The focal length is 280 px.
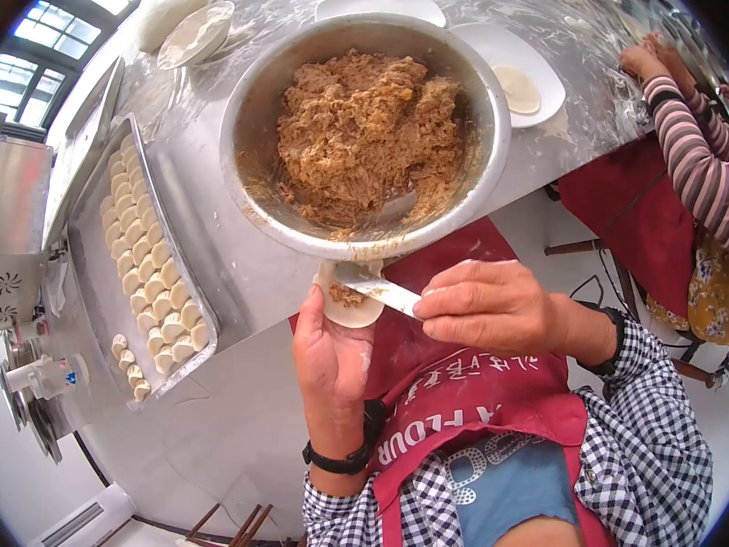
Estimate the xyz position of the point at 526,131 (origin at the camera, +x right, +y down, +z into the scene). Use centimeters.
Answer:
(20.6, -18.2, 27.8)

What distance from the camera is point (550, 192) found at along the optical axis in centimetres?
74.4

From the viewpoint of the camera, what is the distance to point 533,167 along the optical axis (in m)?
0.28

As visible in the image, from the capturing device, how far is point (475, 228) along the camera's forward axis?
1.341 ft

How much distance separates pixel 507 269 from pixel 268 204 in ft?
0.72

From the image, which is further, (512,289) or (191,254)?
(191,254)

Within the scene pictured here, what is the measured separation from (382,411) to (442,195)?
0.797 feet

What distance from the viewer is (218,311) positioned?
0.35 m

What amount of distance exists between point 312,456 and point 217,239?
0.29 meters

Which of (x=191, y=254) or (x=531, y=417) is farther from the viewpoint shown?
(x=191, y=254)

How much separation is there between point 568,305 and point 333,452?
256 millimetres

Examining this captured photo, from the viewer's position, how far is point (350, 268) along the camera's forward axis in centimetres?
25.4

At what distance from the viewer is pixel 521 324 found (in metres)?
0.16

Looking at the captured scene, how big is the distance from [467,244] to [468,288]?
0.23 m

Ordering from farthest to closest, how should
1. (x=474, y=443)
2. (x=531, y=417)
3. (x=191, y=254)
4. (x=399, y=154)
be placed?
(x=191, y=254), (x=399, y=154), (x=474, y=443), (x=531, y=417)

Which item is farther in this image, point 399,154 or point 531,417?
point 399,154

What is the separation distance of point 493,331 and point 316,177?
0.675 feet

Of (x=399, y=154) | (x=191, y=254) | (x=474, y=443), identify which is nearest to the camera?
(x=474, y=443)

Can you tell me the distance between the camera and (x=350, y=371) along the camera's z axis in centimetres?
23.1

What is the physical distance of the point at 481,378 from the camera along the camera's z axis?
270mm

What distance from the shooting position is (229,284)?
340 millimetres

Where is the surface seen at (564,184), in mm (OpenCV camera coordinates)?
(503, -230, 545)

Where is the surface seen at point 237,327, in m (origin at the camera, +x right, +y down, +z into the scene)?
(-0.169, 0.071, 0.341)
